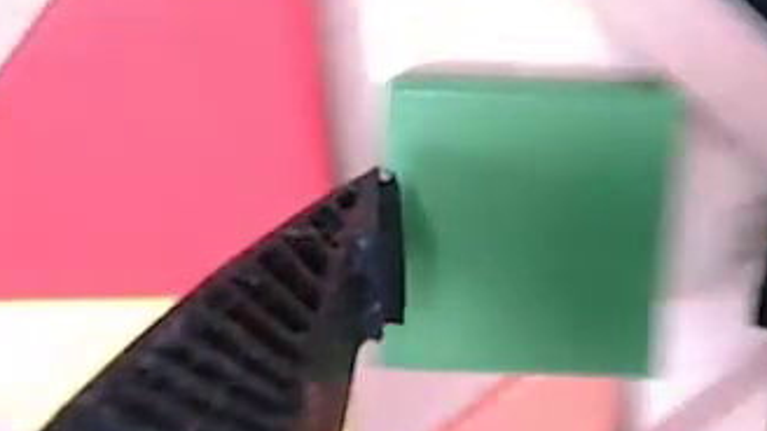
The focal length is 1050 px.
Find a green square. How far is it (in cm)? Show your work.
Pixel: (529, 219)
Opposite edges: (530, 373), (539, 75)
Apparent size = √((539 - 530)² + (373 - 75)²) = 298 px
Physical size ≈ 4.0 cm
Depth = focal length · physical size / apparent size = 1050 · 4.0 / 298 = 14.1 cm
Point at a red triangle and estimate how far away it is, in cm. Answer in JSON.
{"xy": [127, 57], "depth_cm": 12.8}
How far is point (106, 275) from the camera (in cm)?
14.1
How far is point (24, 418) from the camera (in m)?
0.155
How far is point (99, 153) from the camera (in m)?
0.134
